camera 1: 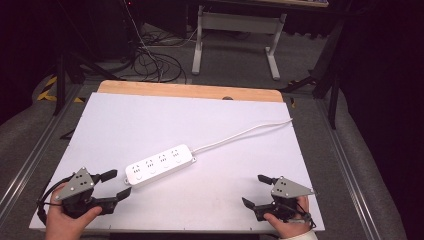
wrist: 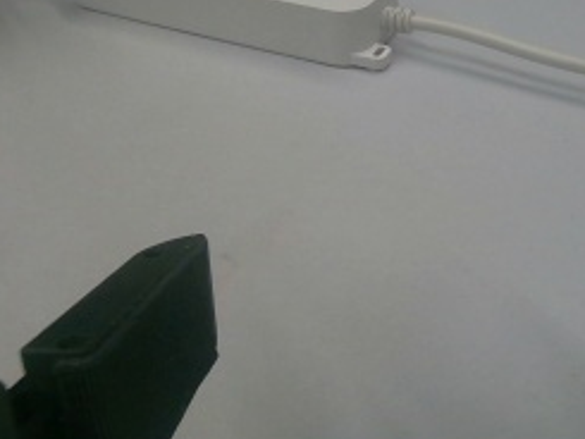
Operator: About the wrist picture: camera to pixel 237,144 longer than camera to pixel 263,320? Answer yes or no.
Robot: Yes.
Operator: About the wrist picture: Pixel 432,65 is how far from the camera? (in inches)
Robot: 10.9 inches.
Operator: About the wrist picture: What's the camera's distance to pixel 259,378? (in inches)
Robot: 6.1 inches.
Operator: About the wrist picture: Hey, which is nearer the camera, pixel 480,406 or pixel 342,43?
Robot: Pixel 480,406.
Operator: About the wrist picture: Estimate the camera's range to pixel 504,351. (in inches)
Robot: 5.9 inches.
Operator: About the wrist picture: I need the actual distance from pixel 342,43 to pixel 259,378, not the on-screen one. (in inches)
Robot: 7.2 inches.
